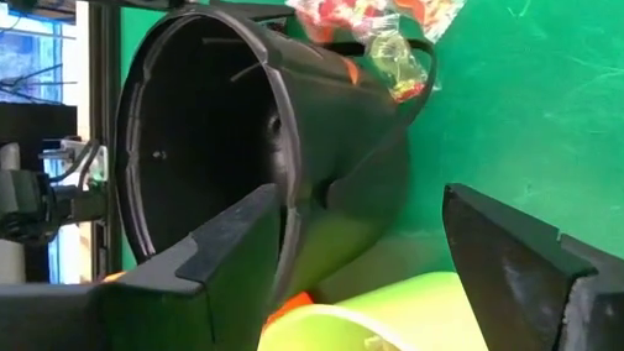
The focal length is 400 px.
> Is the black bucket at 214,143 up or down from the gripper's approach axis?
Down
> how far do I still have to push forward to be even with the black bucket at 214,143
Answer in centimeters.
Around 19.5 centimeters
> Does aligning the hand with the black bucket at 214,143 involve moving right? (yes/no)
No
